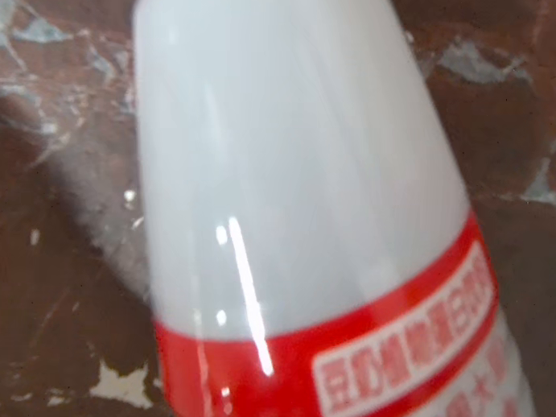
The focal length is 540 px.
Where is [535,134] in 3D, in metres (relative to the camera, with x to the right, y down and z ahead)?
(0.051, -0.013, 0.100)

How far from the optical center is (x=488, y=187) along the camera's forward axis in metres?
0.104

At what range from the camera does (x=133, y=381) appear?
121mm

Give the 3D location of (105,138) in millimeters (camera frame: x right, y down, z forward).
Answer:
(-30, -13, 104)

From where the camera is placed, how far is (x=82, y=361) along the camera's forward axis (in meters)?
0.120

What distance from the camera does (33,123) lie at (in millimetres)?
104

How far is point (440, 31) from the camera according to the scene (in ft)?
0.310

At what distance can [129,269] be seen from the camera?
0.370 ft

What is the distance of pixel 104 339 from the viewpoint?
11.8 cm

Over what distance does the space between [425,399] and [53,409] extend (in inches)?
3.35

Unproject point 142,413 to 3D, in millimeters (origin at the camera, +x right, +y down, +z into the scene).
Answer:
(-25, 37, 124)

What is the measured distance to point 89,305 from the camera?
116 mm

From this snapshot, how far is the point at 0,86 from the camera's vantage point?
0.102m
